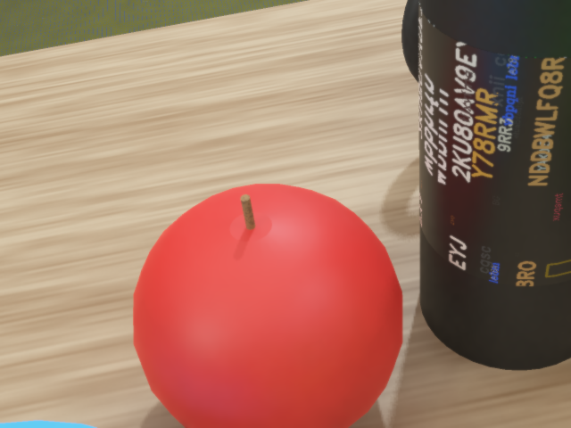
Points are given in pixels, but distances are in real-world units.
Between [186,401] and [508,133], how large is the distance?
0.10m

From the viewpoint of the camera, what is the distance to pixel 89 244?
0.32 meters

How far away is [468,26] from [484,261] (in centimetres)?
7.3

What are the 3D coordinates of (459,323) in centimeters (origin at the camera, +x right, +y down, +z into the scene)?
(5.4, 3.4, 25.2)

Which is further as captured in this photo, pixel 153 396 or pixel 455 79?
pixel 153 396

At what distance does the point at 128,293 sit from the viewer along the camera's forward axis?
0.30m

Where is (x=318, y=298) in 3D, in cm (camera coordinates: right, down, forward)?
(0.8, 2.1, 20.1)

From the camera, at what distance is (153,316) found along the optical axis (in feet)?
0.69

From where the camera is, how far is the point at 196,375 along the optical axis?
0.20 meters

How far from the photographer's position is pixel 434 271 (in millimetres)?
249

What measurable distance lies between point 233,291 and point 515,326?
0.09 meters

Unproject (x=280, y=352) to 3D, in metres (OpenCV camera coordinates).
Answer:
(-0.001, 0.034, 0.198)

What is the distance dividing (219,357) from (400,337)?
0.179ft

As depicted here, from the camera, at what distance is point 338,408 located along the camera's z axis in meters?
0.21

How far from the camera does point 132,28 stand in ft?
7.24

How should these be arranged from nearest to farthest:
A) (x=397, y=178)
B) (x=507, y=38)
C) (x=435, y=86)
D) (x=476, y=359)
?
(x=507, y=38) → (x=435, y=86) → (x=476, y=359) → (x=397, y=178)

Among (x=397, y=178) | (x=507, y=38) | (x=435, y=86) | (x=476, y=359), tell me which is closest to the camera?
(x=507, y=38)

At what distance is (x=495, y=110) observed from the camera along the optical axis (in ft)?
0.63

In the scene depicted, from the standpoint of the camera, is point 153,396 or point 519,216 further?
point 153,396

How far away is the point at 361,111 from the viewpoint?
1.200ft

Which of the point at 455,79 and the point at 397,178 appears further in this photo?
the point at 397,178

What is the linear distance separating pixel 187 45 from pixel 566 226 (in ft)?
0.87
